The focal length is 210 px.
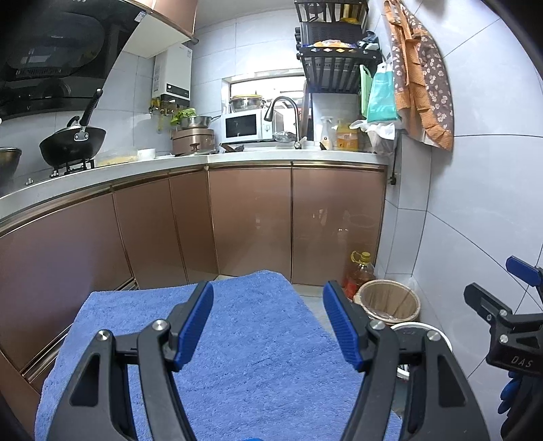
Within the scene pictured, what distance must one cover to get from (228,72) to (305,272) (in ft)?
5.352

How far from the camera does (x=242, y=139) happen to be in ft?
4.850

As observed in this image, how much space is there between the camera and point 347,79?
0.965 m

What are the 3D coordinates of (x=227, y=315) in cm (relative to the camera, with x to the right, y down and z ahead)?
(-8.7, 18.5, 41.3)

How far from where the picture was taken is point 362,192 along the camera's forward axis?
0.903 meters

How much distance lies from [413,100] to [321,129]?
87.3cm

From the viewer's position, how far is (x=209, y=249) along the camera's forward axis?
115.1cm

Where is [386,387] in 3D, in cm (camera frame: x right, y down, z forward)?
(3.7, 5.0, 4.3)

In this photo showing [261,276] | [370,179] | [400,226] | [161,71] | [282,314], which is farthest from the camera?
[161,71]

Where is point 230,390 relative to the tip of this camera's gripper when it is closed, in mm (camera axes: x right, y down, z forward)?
(-57, 213, 113)

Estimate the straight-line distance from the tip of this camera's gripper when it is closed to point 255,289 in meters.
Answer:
0.387

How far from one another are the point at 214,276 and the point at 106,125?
1.168 meters

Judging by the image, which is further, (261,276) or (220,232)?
(220,232)

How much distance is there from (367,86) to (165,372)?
100.9 centimetres

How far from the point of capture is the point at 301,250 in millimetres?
1079

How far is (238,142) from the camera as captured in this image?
150.3 cm

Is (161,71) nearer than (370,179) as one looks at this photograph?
No

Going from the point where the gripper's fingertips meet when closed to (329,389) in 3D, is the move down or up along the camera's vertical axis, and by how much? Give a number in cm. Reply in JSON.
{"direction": "down", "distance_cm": 21.1}

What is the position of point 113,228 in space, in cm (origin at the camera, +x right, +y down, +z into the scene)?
(-48.9, -0.1, 52.3)

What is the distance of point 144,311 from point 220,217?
776 mm

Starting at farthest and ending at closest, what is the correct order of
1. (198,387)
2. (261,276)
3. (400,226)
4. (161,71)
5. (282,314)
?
1. (161,71)
2. (400,226)
3. (261,276)
4. (282,314)
5. (198,387)

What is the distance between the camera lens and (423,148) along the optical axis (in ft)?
1.986

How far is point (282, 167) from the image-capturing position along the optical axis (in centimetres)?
96.3

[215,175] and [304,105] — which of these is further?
[304,105]

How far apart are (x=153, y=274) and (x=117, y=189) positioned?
0.359 metres

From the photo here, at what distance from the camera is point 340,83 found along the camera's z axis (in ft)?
3.440

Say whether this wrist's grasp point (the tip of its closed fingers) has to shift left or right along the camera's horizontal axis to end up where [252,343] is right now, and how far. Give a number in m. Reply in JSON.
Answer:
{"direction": "left", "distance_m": 0.030}
